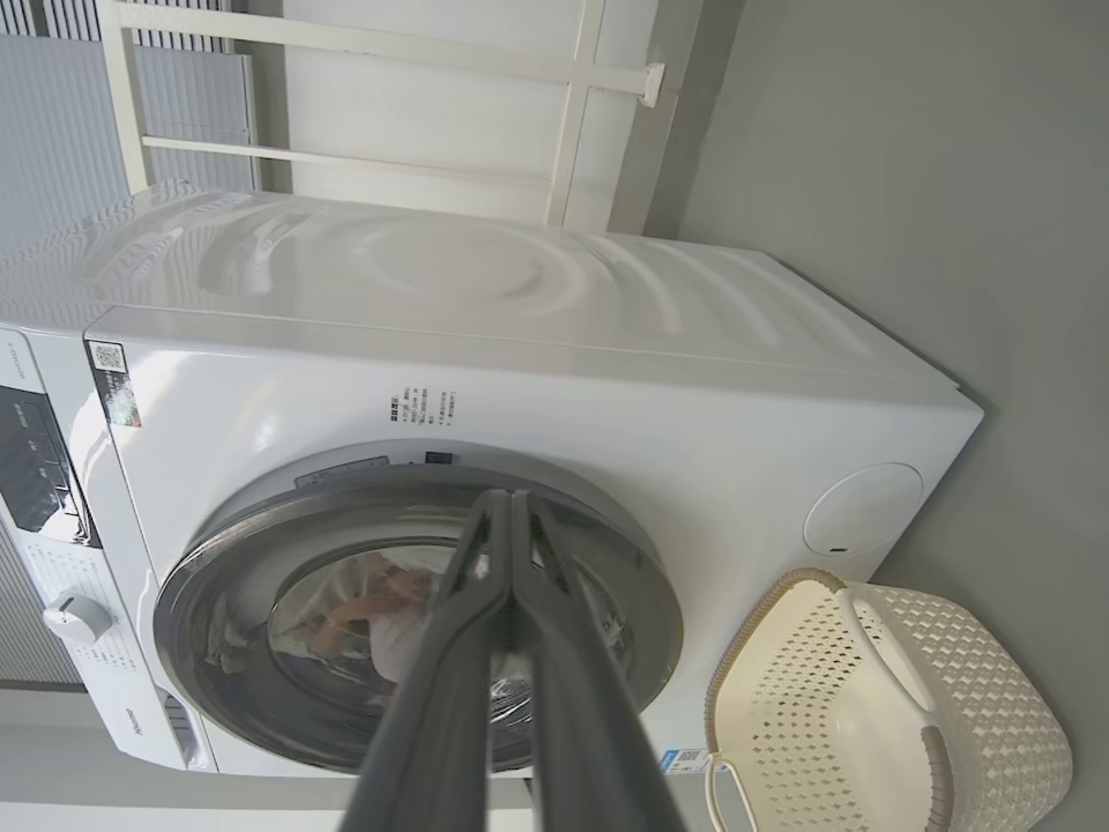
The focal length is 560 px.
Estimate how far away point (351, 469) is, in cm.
38.2
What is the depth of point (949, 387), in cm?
43.4
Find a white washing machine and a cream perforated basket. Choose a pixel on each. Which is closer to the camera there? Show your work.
White washing machine: pixel (255, 371), depth: about 36.4 cm
Cream perforated basket: pixel (882, 729), depth: about 53.7 cm
Comparison: 36.4 < 53.7
Answer: white washing machine
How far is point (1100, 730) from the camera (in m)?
0.338
